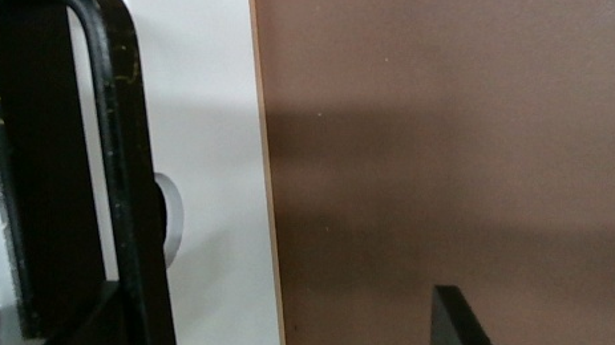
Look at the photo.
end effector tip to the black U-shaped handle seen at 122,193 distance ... 6.6 cm
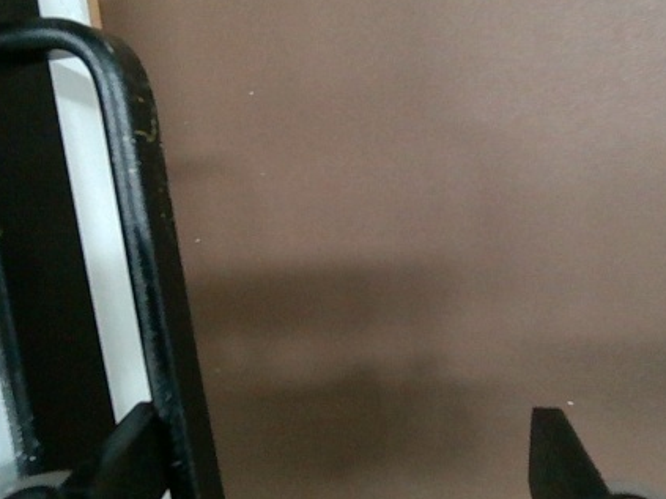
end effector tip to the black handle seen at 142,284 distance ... 7.0 cm
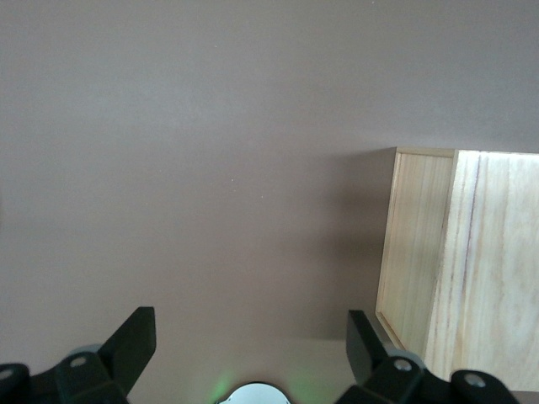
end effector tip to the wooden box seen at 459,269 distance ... 38.5 cm
